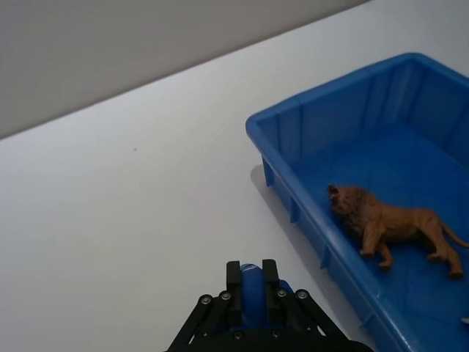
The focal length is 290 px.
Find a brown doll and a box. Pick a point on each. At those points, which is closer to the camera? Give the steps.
Brown doll: at (393, 224), depth ≈ 20.2 cm
Box: at (322, 89), depth ≈ 24.5 cm
Compare the depths: 20.2 < 24.5
Answer: brown doll
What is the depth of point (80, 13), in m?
0.359
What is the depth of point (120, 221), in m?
0.278
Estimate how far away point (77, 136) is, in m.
0.383
